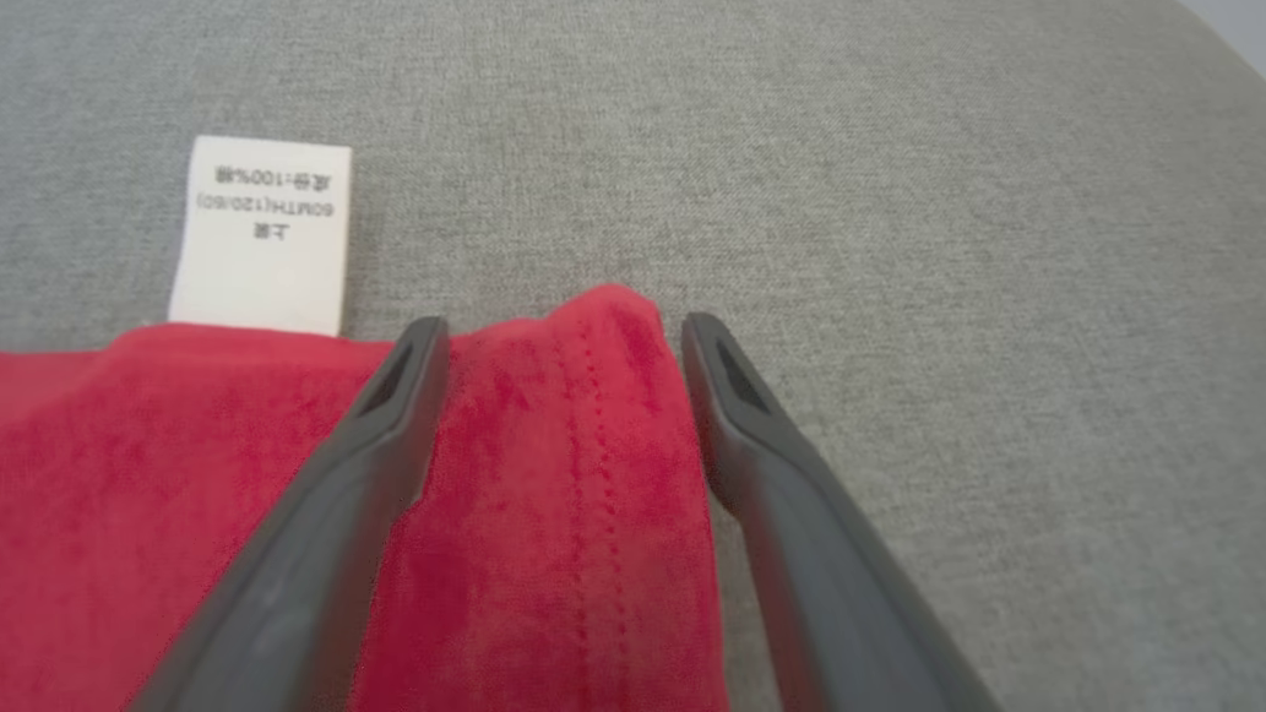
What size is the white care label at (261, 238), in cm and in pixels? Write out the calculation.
Real span ~ 3.3 cm
Edges: (254, 327), (270, 141)
Apparent span = sqrt((270 - 254)**2 + (327 - 141)**2) = 187 px
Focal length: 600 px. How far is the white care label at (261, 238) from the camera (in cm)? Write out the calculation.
Distance from the camera = focal length * real span / apparent span = 600 * 3.3 / 187 = 10.6 cm
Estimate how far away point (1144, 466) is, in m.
0.105
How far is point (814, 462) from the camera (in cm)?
7.7
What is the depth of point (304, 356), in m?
0.096
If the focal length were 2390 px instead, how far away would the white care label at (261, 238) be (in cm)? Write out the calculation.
Distance from the camera = focal length * real span / apparent span = 2390 * 3.3 / 187 = 42.2 cm
